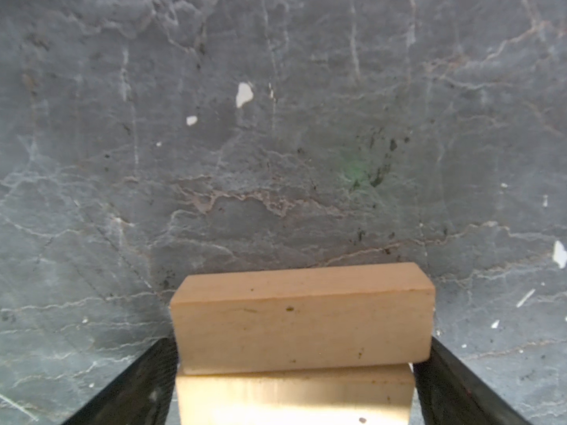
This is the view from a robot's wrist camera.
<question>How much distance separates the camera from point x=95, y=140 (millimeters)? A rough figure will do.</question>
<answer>79 mm</answer>
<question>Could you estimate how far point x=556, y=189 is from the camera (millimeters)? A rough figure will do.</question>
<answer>77 mm</answer>
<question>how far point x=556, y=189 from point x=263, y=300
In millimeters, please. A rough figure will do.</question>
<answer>94 mm</answer>
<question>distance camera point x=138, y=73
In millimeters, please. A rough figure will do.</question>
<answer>73 mm</answer>
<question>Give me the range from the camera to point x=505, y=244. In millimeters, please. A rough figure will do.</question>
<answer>83 mm</answer>
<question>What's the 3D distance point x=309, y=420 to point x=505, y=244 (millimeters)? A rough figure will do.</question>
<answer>82 mm</answer>
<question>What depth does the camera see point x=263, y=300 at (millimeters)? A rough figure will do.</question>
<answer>75 mm</answer>
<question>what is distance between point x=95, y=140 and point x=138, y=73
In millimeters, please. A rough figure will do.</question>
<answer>23 mm</answer>
